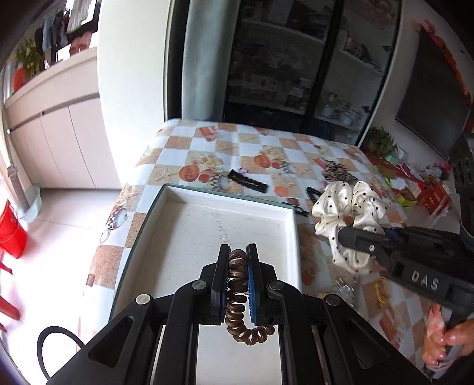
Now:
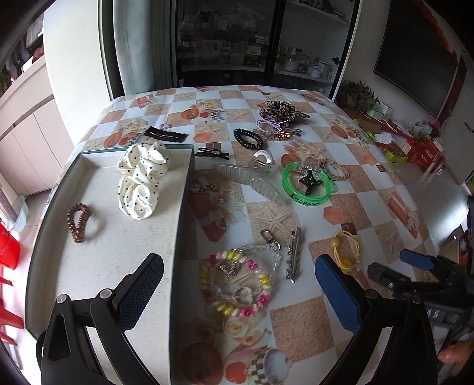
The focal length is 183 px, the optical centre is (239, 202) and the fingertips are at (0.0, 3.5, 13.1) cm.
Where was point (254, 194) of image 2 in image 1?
[329, 249]
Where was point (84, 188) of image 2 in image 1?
[173, 223]
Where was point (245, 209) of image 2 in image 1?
[325, 261]
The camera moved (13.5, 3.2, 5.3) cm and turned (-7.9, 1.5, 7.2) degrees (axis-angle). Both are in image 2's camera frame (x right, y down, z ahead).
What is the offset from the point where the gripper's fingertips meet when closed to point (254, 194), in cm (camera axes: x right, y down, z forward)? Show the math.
In image 1: (329, 249)
Lens distortion: too large to triangulate
Depth by eye ≈ 24.2 cm
Right of the camera = (x - centre x) * depth / focal length = (254 - 239) * 24.2 / 183 = 2.0 cm
Down from the camera = (y - centre y) * depth / focal length = (194 - 202) * 24.2 / 183 = -1.1 cm
From the fingertips = (right, down, depth) - fingertips = (2.0, -1.1, 24.2) - (0.0, 3.5, 13.1) = (2.0, -4.6, 11.1) cm
Between the fingers? no
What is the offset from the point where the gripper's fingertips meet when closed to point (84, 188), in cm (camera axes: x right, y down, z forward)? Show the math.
In image 1: (173, 223)
Lens distortion: too large to triangulate
Depth by eye ≈ 20.7 cm
Right of the camera ≈ -24.0 cm
Down from the camera ≈ -2.1 cm
From the fingertips = (right, down, depth) - fingertips = (-24.0, -2.1, 20.7) - (0.0, 3.5, 13.1) = (-24.0, -5.6, 7.6) cm
Between the fingers? no
